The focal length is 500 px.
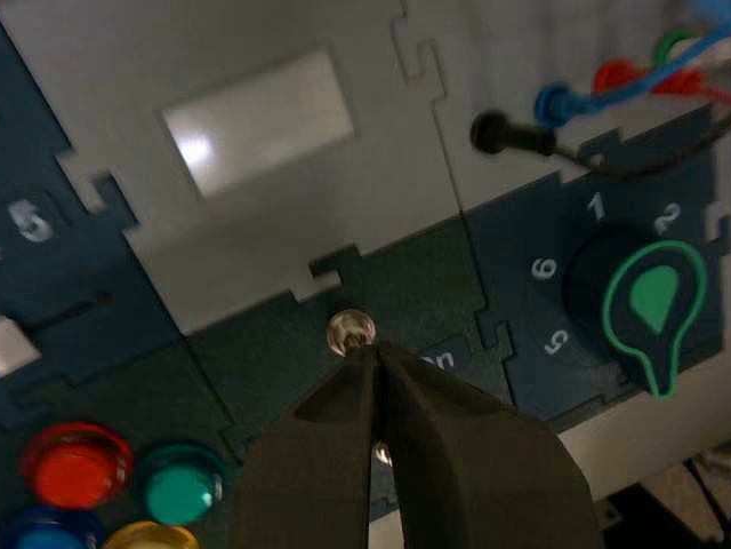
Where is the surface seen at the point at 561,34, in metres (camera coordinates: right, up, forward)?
(0.061, 0.075, 0.157)

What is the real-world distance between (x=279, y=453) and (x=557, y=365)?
0.153 metres

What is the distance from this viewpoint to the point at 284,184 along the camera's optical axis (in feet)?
0.485

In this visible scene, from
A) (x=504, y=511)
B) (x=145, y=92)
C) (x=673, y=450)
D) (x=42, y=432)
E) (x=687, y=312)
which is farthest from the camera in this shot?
(x=673, y=450)

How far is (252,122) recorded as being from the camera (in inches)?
5.50

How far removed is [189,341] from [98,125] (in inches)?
2.68

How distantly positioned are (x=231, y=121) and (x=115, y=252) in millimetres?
50

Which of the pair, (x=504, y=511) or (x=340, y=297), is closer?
(x=504, y=511)

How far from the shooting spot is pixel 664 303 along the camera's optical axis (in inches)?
6.90

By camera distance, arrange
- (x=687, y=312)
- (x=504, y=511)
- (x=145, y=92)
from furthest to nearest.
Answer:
(x=687, y=312), (x=145, y=92), (x=504, y=511)

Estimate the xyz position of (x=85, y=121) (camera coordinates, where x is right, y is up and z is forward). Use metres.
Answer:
(-0.074, 0.041, 0.127)

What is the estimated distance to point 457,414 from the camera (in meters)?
0.091

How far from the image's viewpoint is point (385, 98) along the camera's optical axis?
14.8 centimetres

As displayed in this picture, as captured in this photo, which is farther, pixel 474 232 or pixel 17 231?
pixel 474 232

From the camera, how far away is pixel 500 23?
0.494ft

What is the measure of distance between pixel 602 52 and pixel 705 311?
0.119 metres

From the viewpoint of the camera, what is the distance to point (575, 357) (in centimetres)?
20.0

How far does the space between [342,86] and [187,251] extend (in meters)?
0.066

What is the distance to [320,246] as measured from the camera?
0.157 metres

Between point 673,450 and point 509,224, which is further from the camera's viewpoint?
point 673,450

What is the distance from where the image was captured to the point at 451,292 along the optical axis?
0.175 meters

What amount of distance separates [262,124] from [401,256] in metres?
0.061

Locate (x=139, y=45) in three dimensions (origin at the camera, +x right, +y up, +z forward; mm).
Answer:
(-59, 60, 126)
